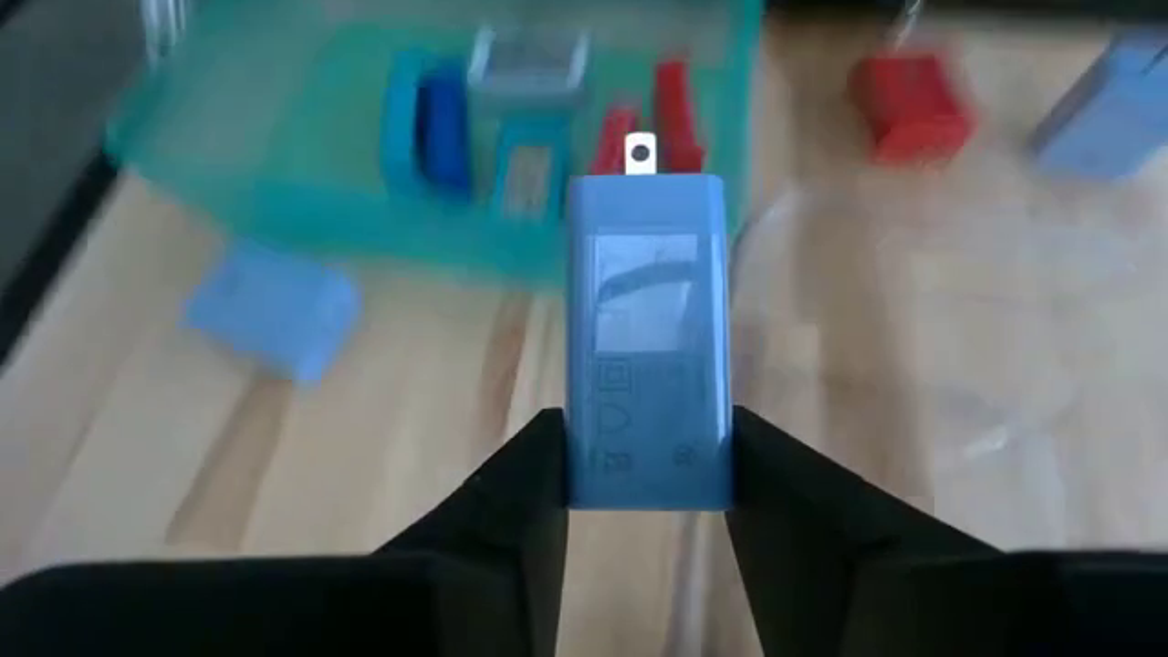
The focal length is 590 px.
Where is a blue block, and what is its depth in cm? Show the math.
Pixel: (274, 303)
Edges: (211, 271), (343, 341)
Size in pixels = √((343 - 211)² + (341 - 271)²) = 149 px
Actual size ≈ 6.0 cm
Depth = focal length · actual size / size in pixels = 590 · 6.0 / 149 = 23.8 cm
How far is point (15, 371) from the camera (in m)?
0.255
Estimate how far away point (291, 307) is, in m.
0.240
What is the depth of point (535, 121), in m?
0.305
